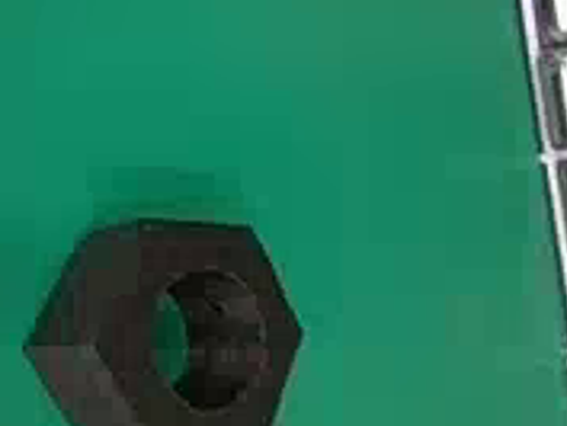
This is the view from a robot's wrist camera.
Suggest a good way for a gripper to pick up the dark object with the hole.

Grip it across two opposite flat sides.

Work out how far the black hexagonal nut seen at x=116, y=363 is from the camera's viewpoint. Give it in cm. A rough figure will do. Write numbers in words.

Twenty-two centimetres.

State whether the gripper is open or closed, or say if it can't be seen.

No gripper is visible, so can't tell.

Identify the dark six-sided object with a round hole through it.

It is a hex nut.

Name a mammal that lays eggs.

The platypus is a mammal that lays eggs.

